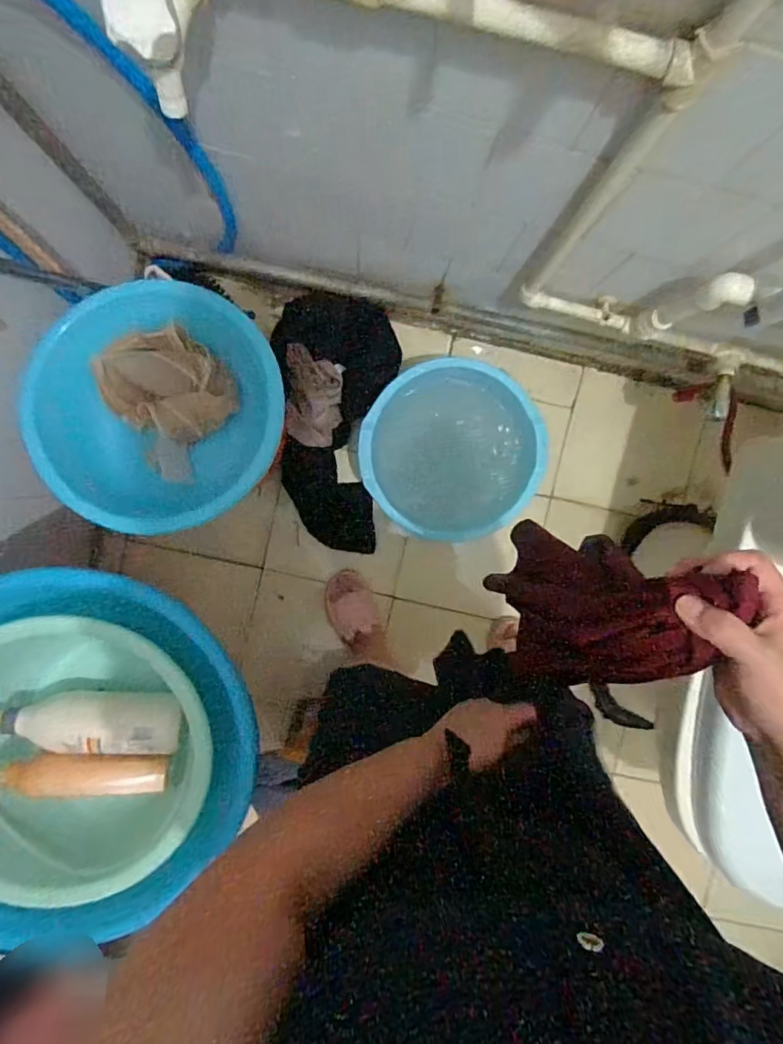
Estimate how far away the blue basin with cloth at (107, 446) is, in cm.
72.4
